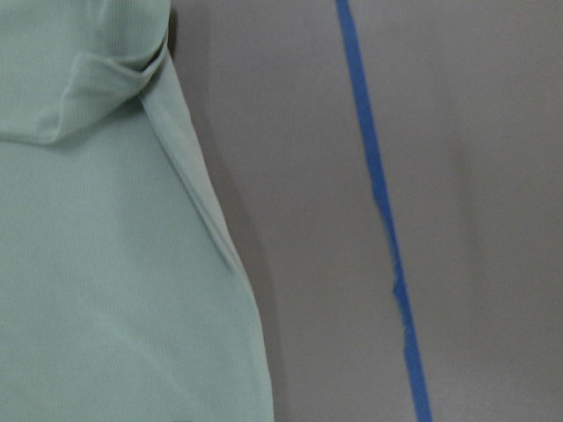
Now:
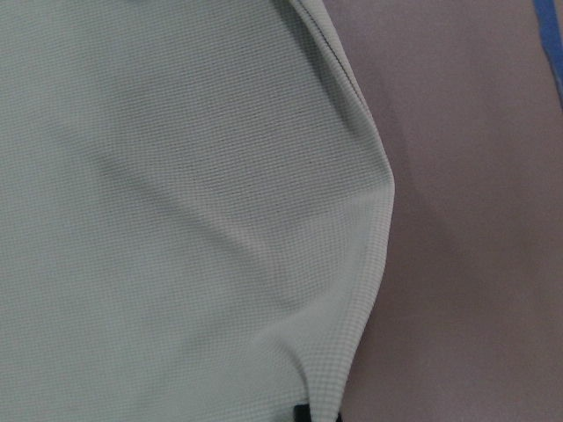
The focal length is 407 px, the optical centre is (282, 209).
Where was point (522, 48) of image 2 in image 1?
[359, 203]
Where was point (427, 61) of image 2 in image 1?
[288, 212]
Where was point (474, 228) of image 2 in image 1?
[324, 340]
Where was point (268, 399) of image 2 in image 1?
out of view
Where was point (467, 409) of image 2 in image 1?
out of view
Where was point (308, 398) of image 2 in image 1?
out of view
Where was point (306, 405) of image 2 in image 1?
out of view
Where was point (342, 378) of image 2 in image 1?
out of view
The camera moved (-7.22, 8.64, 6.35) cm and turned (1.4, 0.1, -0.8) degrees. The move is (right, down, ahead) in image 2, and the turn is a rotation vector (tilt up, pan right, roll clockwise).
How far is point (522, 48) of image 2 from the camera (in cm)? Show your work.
Same point in image 1: (359, 203)
Lens distortion: small
Corrected for the turn = (359, 203) rotated by (-1.4, -0.1, 0.8) degrees = (358, 214)
Parallax in y = 214 − 48 = 166 px
Pixels from centre = 214 − 209 = 5 px
Depth = (focal length × move down − pixels from centre × move ahead) ÷ parallax = (407 × 8.64 − 5 × 6.35) ÷ 166 = (3516.48 − 31.75) ÷ 166 = 3484.73 ÷ 166 = 21.0 cm
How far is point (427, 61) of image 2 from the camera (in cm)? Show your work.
Same point in image 1: (288, 212)
Lens distortion: small
Corrected for the turn = (288, 212) rotated by (-1.4, -0.1, 0.8) degrees = (287, 222)
Parallax in y = 222 − 61 = 161 px
Pixels from centre = 222 − 209 = 13 px
Depth = (focal length × move down − pixels from centre × move ahead) ÷ parallax = (407 × 8.64 − 13 × 6.35) ÷ 161 = (3516.48 − 82.55) ÷ 161 = 3433.93 ÷ 161 = 21.3 cm
